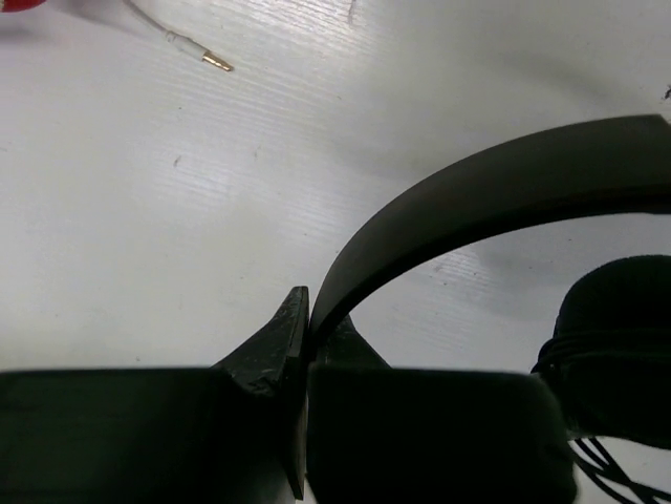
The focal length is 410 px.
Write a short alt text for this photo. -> A dark gripper reaches over a scuffed white surface beside a curved black band, with a gold-tipped plug nearby.
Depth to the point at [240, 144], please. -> around 23.8 cm
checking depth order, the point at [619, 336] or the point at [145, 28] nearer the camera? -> the point at [619, 336]
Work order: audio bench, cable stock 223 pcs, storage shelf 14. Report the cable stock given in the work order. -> 223 pcs
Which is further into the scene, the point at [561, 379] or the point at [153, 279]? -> the point at [153, 279]
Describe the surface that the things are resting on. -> A scuffed white tabletop
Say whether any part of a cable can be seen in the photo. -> Yes, it can.
